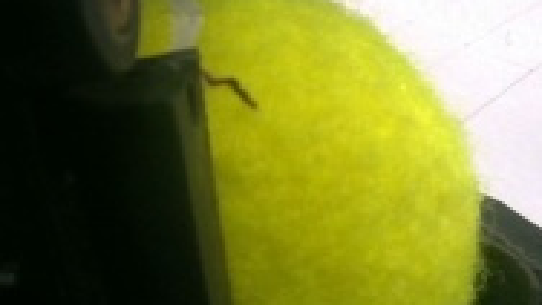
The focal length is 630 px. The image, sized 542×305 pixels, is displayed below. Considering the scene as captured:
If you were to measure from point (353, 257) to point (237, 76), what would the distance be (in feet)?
0.06

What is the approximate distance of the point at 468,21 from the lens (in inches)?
13.06

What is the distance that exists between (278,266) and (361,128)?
0.044 ft

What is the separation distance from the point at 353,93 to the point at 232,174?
13 millimetres

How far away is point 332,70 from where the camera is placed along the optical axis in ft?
0.19

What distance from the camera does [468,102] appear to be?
0.892 feet

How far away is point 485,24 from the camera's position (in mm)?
331

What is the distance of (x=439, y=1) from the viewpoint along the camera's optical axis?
34.7cm

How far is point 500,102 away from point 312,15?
228 millimetres

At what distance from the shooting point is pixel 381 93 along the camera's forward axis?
0.193 feet

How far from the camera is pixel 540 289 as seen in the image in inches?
2.91

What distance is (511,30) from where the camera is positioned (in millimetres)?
328

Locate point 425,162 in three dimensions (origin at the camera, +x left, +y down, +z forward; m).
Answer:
(-0.013, 0.001, 0.058)

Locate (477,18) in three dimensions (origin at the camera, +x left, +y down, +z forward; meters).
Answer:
(-0.098, -0.064, 0.336)

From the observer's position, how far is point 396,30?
317mm

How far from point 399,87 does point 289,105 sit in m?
0.01

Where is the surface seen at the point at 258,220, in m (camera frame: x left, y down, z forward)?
(0.001, 0.006, 0.052)
